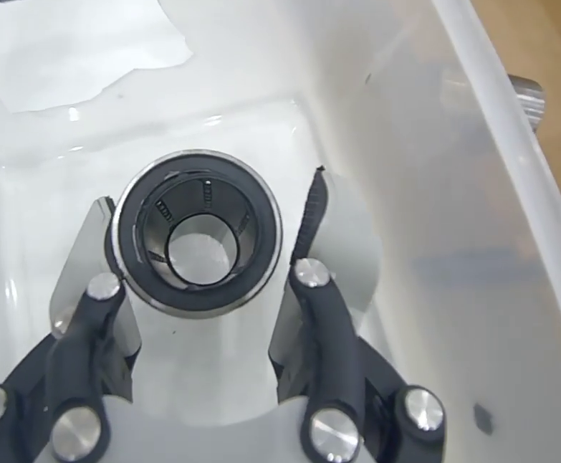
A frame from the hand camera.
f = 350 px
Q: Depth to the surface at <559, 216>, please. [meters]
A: 0.101 m
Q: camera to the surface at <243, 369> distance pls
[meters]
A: 0.164 m
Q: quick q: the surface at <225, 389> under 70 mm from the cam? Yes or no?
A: No
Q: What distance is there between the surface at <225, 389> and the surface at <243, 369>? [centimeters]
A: 1.2 cm
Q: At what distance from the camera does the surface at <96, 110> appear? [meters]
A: 0.162 m
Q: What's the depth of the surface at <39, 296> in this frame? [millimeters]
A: 152 mm
